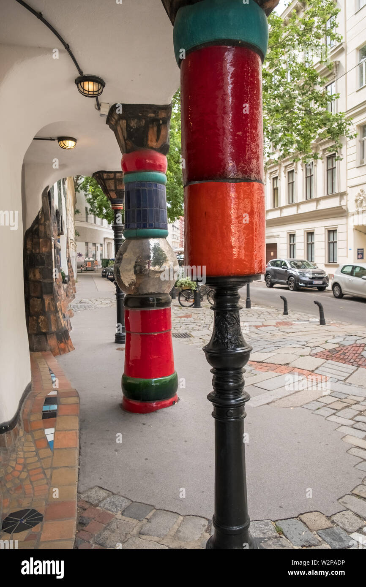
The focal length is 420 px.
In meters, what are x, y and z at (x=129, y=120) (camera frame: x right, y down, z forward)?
(-0.55, -1.81, 4.42)

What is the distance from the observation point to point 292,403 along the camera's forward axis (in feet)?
15.3

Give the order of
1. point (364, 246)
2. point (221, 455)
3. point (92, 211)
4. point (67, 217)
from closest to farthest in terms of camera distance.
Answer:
point (221, 455)
point (67, 217)
point (364, 246)
point (92, 211)

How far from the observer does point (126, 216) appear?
4555 mm

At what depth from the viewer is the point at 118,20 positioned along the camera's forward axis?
315cm

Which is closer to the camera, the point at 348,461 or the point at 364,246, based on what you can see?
the point at 348,461

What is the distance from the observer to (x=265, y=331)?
9.22 meters

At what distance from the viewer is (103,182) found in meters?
7.98

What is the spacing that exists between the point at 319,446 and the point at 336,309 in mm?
9832

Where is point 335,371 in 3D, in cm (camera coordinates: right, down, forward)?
(211, 109, 586)

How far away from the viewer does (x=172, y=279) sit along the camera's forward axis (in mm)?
4500

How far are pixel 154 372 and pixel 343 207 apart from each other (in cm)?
1948

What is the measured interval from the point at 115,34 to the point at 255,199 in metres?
2.40

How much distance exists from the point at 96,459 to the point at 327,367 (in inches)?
152

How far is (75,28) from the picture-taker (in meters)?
3.22

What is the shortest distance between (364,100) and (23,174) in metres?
17.5

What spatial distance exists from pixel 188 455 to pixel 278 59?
545 inches

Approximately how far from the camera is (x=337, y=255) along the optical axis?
22281mm

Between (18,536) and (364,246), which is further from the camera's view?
(364,246)

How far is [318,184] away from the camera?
23625mm

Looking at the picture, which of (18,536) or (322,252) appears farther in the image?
(322,252)

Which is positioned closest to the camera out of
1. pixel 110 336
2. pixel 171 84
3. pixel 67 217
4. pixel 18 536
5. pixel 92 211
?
pixel 18 536

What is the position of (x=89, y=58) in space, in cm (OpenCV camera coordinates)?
(-81, -205, 367)
